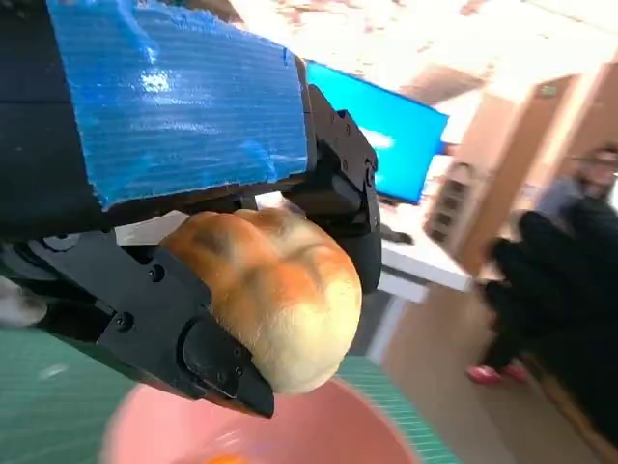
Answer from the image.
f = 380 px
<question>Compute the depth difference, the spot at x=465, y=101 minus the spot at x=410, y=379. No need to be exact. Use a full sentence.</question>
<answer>The spot at x=465, y=101 is farther from the camera than the spot at x=410, y=379 by 2.4 m.</answer>
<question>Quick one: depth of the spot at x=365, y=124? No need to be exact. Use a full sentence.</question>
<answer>The spot at x=365, y=124 sits 1.3 m from the camera.</answer>
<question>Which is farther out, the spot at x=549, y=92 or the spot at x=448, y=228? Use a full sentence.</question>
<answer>Of the spot at x=549, y=92 and the spot at x=448, y=228, the one sitting further away is the spot at x=448, y=228.</answer>
